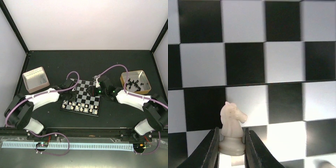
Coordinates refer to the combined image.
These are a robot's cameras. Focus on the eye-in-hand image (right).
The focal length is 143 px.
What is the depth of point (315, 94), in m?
0.116
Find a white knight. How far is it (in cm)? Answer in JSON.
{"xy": [232, 125], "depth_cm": 8.7}
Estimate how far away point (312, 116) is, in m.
0.117
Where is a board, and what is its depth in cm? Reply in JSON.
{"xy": [245, 62], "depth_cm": 10.8}
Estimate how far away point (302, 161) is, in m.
0.118
